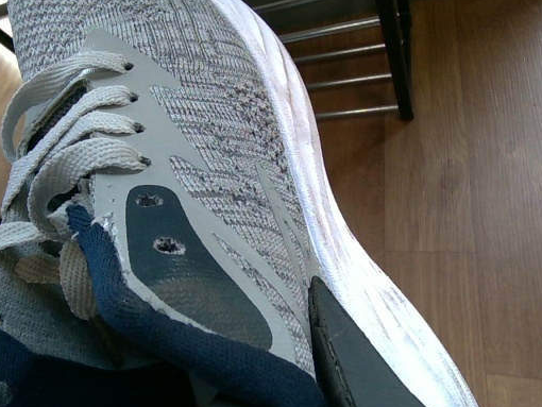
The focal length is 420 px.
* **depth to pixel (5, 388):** 9.7 centimeters
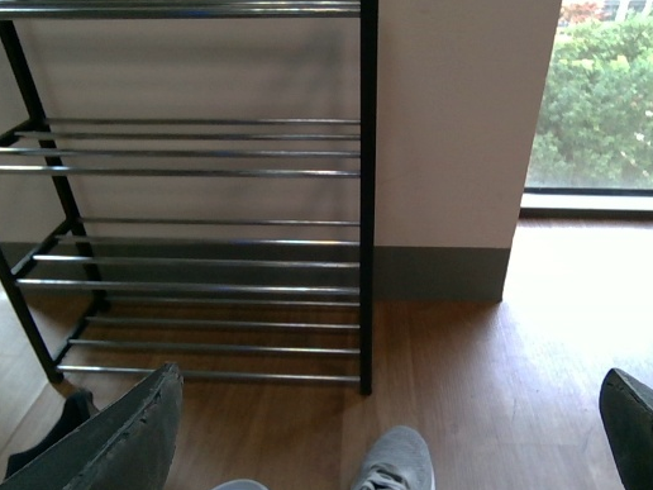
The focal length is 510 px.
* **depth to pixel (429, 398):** 73.9 centimeters
